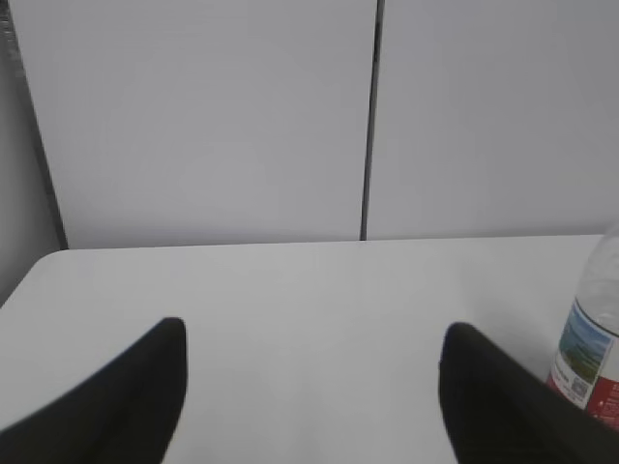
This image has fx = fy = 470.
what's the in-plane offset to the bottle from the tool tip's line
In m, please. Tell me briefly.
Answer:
The offset is 0.180 metres to the right and 0.142 metres down.
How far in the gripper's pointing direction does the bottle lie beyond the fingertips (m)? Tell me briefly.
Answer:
The bottle: 0.162 metres.
